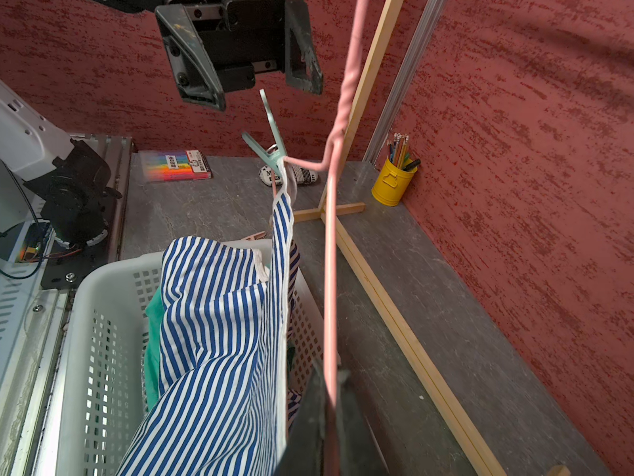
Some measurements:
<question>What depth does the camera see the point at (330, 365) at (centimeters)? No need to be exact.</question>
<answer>~9 centimeters</answer>
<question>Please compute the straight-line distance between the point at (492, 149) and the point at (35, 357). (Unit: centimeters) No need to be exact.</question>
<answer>~85 centimeters</answer>
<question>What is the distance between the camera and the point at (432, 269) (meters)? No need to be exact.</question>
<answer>~0.66 meters</answer>
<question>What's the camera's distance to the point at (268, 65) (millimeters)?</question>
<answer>~270 millimeters</answer>
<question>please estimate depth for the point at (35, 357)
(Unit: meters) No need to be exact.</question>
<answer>~0.35 meters</answer>
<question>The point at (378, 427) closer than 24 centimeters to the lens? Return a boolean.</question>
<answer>false</answer>
